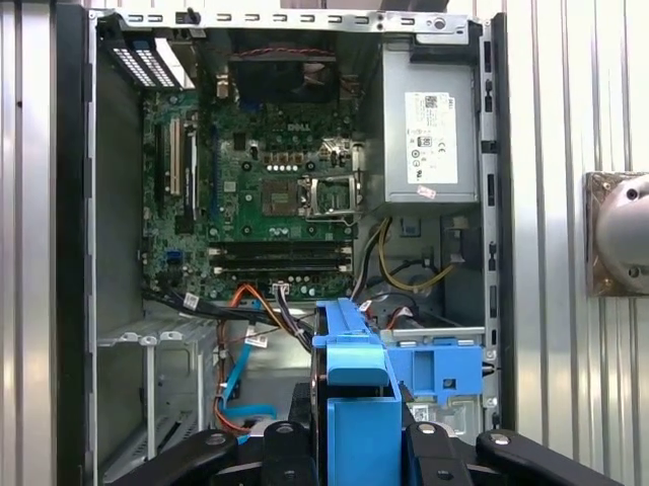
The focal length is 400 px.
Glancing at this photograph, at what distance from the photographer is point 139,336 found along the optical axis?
0.324 m

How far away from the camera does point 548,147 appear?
0.509m

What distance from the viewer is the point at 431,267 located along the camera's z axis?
0.486m

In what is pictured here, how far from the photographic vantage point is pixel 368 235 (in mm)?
485

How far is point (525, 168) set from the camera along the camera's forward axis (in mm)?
507

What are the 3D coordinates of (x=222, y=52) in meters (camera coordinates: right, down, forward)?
(-0.088, -0.174, 0.351)

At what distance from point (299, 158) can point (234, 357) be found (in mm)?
235

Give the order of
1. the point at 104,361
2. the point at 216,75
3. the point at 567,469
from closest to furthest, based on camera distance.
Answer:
the point at 567,469
the point at 104,361
the point at 216,75

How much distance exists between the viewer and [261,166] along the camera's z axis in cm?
47.2

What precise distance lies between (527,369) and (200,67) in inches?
20.50

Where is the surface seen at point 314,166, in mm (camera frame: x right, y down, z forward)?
(-9, -97, 473)

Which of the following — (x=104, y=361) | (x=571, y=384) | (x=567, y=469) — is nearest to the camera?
(x=567, y=469)

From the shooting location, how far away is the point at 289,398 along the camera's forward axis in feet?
1.595

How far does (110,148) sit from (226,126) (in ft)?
0.447

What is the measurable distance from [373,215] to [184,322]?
0.228 meters

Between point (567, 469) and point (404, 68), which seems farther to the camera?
point (404, 68)

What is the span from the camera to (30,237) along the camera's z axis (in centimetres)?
47.0

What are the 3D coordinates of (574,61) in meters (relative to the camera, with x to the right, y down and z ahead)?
(0.324, -0.242, 0.512)

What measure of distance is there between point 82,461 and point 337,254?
0.988 ft

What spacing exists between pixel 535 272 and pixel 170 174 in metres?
0.460

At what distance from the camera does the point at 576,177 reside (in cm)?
50.9

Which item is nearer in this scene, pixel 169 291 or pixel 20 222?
pixel 169 291

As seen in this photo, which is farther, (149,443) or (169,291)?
(169,291)
